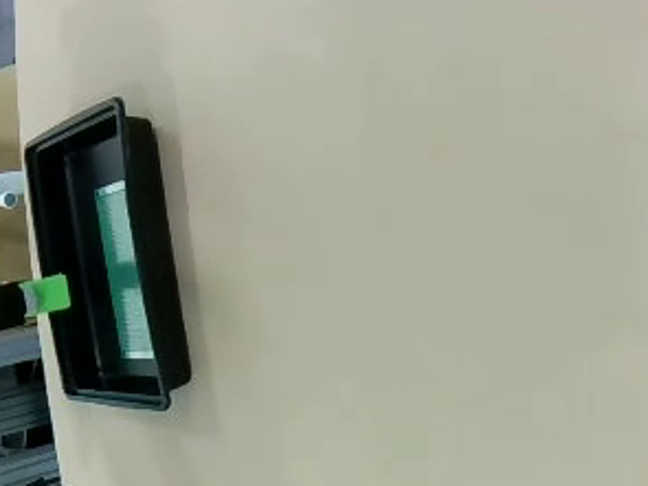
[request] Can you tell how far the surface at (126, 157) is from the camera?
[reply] 0.451 meters
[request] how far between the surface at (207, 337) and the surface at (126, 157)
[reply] 0.118 meters
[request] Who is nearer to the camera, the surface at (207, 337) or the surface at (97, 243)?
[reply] The surface at (207, 337)
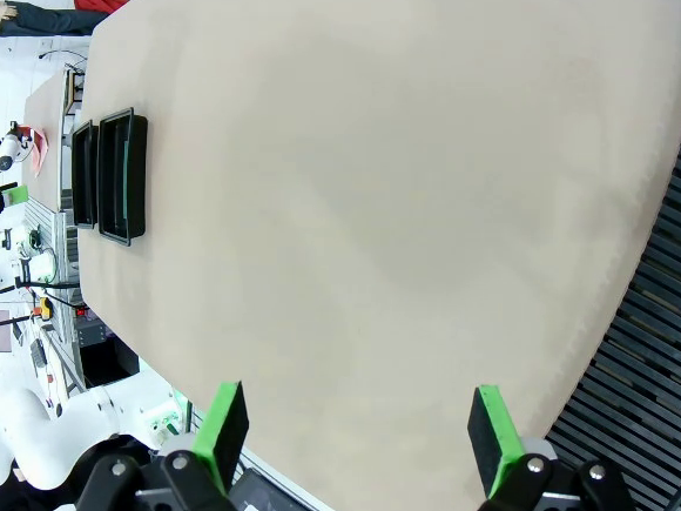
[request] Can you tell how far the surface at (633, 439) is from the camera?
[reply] 0.181 meters
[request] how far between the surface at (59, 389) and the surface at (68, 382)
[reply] 0.153 meters
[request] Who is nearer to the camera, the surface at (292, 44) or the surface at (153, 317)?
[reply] The surface at (292, 44)
